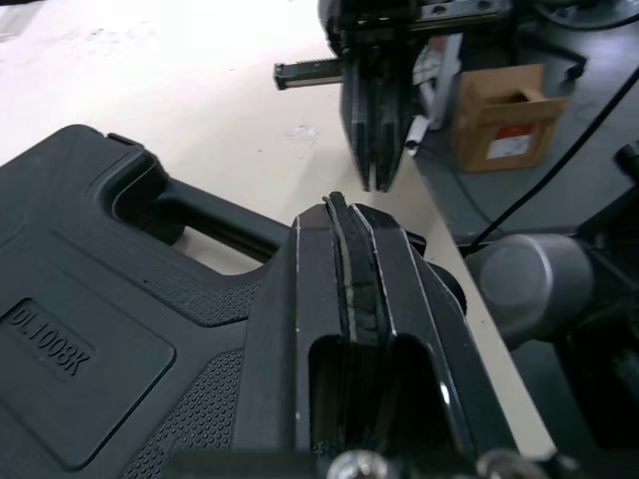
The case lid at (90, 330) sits 14.0 cm from the camera.
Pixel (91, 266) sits 16.1 cm from the camera.
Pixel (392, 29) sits 18.5 cm from the camera.
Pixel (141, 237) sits 17.2 cm from the camera.
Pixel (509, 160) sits 116.2 cm from the camera.
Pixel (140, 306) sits 14.4 cm from the camera.
